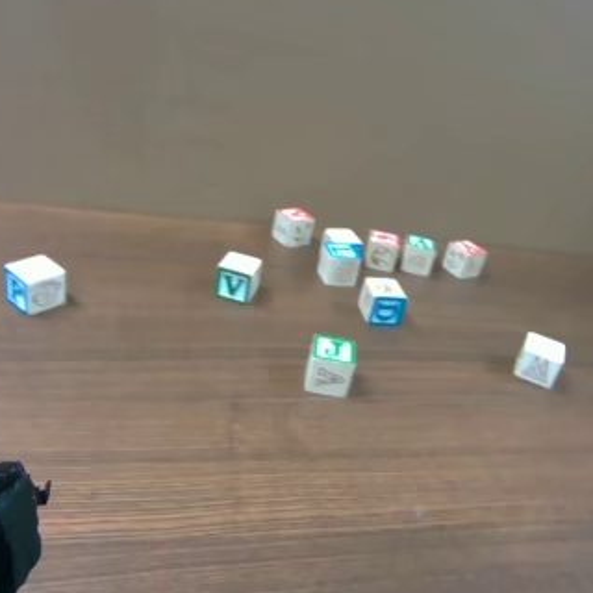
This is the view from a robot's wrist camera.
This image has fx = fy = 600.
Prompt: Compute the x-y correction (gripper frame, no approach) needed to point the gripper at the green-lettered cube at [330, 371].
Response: right 0.1 centimeters, then down 16.5 centimeters

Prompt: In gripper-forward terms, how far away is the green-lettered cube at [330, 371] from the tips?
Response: about 27.3 centimeters

